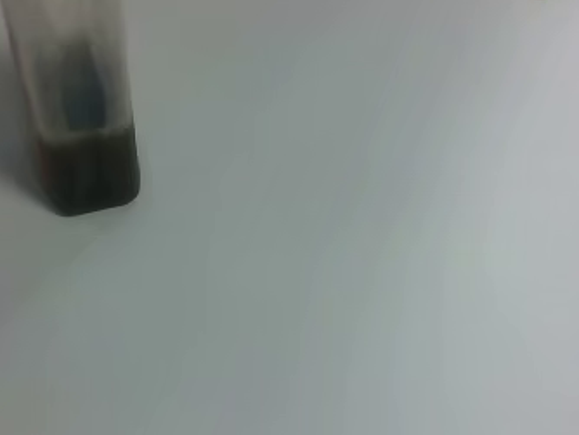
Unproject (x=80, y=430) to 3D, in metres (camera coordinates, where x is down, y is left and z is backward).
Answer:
(0.075, 0.073, -0.365)

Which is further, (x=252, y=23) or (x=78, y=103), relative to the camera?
(x=252, y=23)

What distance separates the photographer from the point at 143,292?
0.405m

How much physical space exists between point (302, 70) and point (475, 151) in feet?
0.290

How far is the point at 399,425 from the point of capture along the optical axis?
38.0 cm

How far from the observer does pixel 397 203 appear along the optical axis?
0.447 meters

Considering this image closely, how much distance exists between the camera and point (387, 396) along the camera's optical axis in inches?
15.24

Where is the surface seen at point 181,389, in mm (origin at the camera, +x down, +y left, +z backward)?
(62, 39, -380)

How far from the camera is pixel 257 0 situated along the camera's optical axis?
1.713 ft

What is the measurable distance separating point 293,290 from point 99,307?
76 millimetres

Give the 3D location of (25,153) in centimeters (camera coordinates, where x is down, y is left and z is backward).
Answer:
(-2.7, 11.2, -44.4)

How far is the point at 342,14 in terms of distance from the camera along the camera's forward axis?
1.709 feet

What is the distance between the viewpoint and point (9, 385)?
37.3 centimetres

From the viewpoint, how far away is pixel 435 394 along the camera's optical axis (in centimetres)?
38.9

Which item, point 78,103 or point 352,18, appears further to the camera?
point 352,18

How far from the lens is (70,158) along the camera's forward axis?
400 mm

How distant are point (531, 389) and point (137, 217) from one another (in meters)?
0.167

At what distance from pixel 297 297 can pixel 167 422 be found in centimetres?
7.4

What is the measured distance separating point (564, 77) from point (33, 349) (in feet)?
0.915

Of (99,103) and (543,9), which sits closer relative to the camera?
(99,103)

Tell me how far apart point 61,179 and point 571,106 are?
0.776ft
